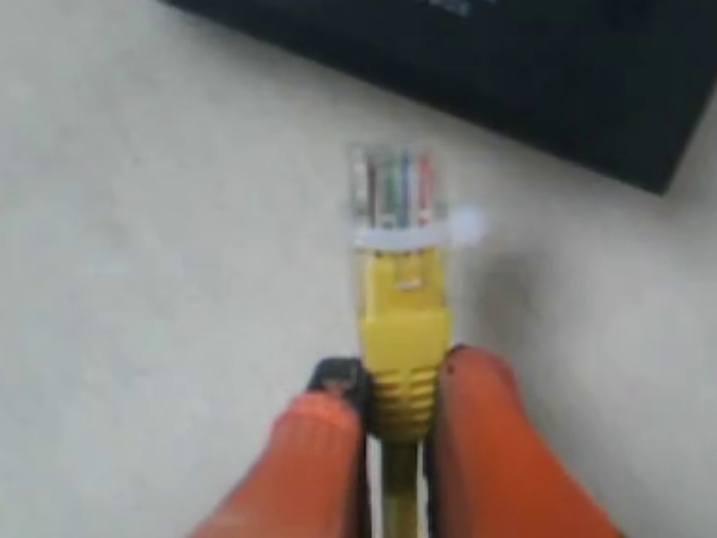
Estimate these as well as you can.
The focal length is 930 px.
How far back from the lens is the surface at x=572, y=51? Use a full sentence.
The distance between the lens and the surface at x=572, y=51 is 4.3 in.
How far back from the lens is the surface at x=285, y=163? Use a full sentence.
The distance between the lens and the surface at x=285, y=163 is 5.7 in.
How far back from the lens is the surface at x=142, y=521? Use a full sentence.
The distance between the lens and the surface at x=142, y=521 is 6.6 in.
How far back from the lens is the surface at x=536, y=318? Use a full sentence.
The distance between the lens and the surface at x=536, y=318 is 5.7 in.
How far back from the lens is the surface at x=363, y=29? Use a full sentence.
The distance between the lens and the surface at x=363, y=29 is 4.4 in.
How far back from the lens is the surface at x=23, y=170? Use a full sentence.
The distance between the lens and the surface at x=23, y=170 is 6.0 in.
